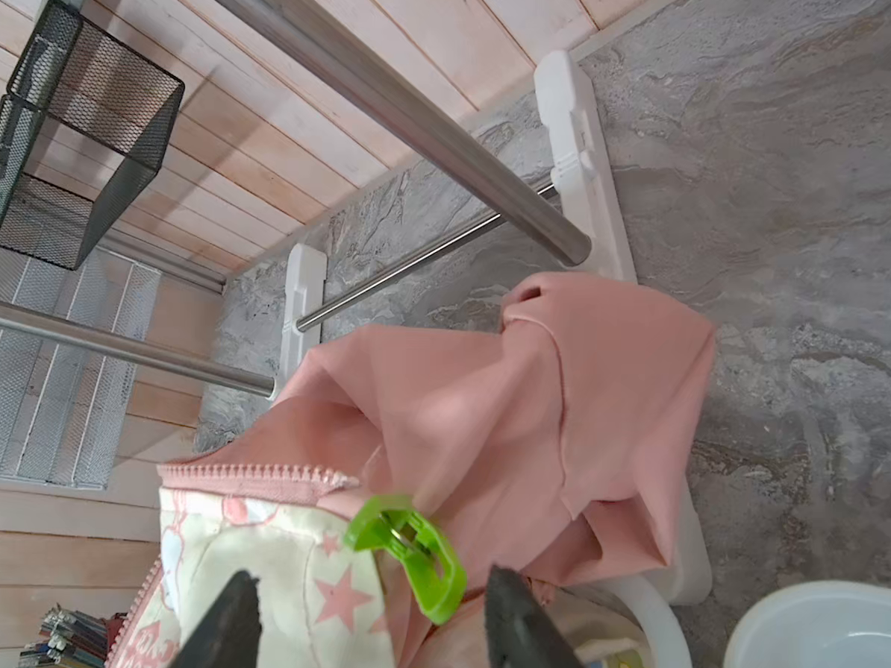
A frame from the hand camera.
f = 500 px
If we only count the gripper's forward direction, how far is the pink fabric jacket at column 542, row 387 from the fingertips? Give it in cm. Answer: ~8.7 cm
Tell me if the pink fabric jacket at column 542, row 387 is further right than the fingers. Answer: Yes
